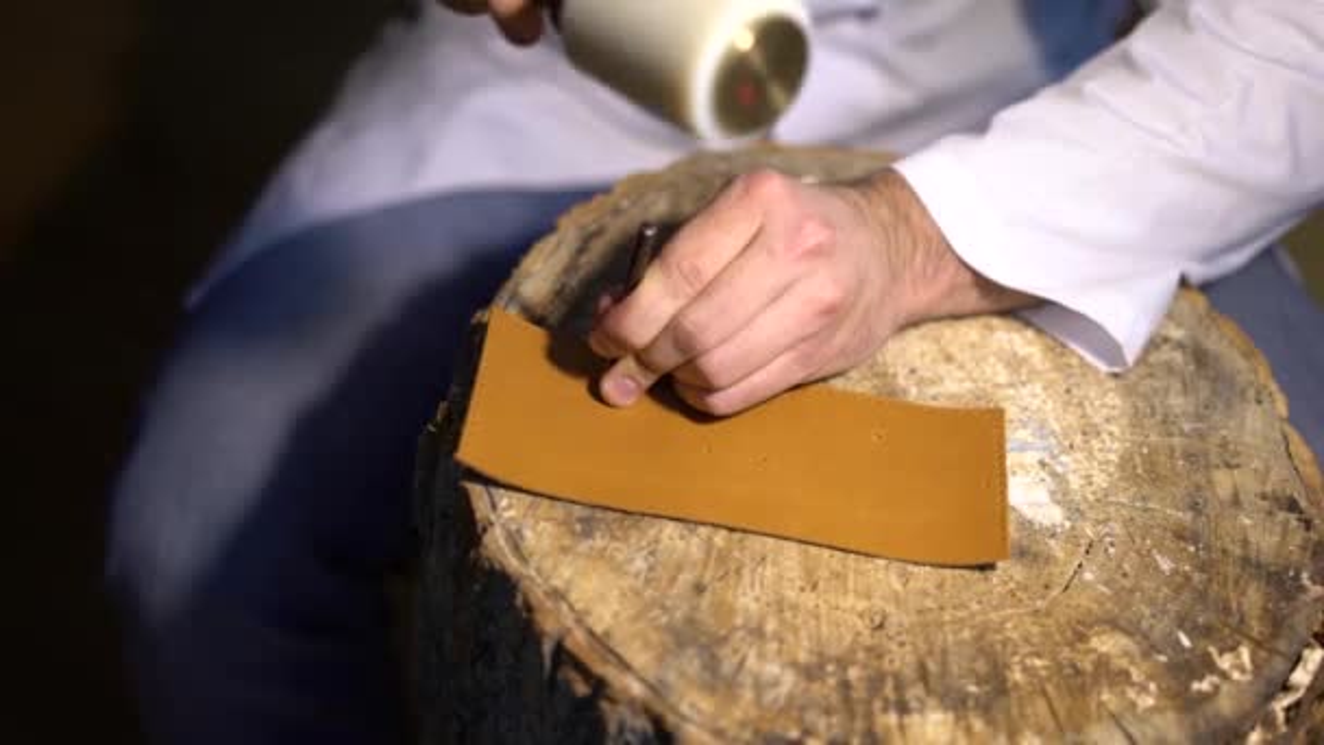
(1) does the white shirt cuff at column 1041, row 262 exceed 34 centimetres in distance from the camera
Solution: yes
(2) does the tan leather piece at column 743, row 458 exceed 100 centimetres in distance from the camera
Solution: no
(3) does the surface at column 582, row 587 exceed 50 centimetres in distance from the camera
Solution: yes
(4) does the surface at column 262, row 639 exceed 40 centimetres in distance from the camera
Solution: yes
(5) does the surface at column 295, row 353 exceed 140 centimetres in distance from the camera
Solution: no
